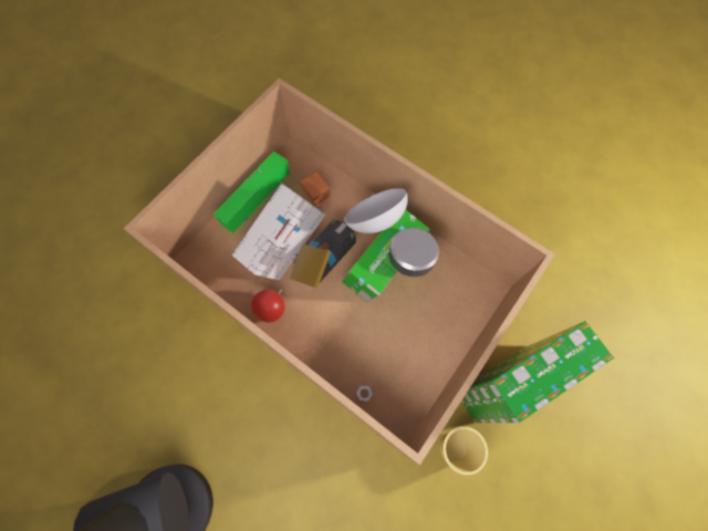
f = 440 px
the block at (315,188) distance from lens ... 36in
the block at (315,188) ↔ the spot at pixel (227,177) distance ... 7in
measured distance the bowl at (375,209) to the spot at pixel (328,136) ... 7in
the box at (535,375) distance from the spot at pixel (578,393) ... 11in
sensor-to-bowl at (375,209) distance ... 33in
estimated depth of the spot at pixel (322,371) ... 33in
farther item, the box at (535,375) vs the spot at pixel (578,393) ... the spot at pixel (578,393)
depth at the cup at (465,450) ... 31in
